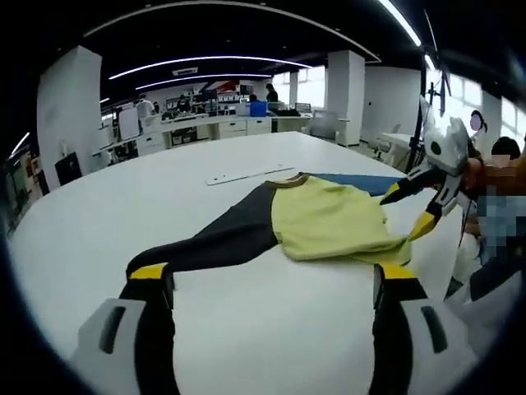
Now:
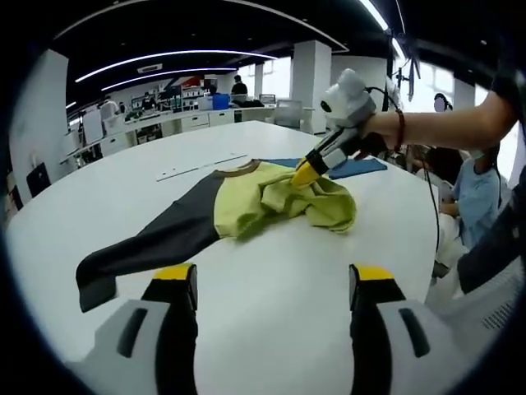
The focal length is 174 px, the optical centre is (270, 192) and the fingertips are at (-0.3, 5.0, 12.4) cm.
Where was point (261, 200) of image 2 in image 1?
[315, 213]
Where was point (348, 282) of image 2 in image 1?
[372, 281]
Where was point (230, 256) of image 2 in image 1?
[282, 262]
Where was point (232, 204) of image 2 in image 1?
[287, 214]
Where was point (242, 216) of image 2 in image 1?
[299, 226]
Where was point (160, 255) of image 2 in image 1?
[221, 256]
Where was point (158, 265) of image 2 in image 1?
[217, 265]
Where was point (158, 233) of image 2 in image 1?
[219, 235]
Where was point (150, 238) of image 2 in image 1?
[211, 239]
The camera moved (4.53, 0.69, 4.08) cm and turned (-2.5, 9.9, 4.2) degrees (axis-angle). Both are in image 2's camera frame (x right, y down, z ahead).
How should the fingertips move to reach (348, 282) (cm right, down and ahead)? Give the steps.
Match in image 1: (372, 281)
Lens distortion: too large to triangulate
Depth by eye: about 18.5 cm
Right of the camera: about 9.9 cm
Down from the camera: about 11.5 cm
Offset = (right, down, depth) - fingertips = (9.9, 11.5, 18.5) - (-0.3, 5.0, 12.4) = (10.2, 6.5, 6.1) cm
Between the fingers? no
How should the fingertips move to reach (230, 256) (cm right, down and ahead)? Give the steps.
Match in image 1: (282, 262)
Lens distortion: too large to triangulate
Depth by eye: about 22.0 cm
Right of the camera: about -5.5 cm
Down from the camera: about 8.6 cm
Offset = (right, down, depth) - fingertips = (-5.5, 8.6, 22.0) - (-0.3, 5.0, 12.4) = (-5.2, 3.6, 9.6) cm
Between the fingers? no
